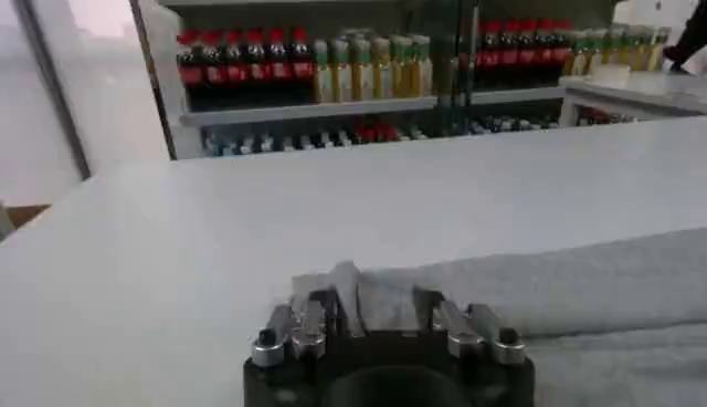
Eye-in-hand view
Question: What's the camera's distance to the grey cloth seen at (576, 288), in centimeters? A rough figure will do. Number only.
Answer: 25

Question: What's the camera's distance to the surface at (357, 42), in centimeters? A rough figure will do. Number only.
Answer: 125

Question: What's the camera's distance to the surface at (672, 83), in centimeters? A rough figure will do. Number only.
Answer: 104

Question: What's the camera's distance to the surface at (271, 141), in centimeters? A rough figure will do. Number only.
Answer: 134

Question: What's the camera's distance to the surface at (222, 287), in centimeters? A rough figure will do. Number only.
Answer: 27

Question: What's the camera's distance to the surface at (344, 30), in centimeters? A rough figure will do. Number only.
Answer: 149

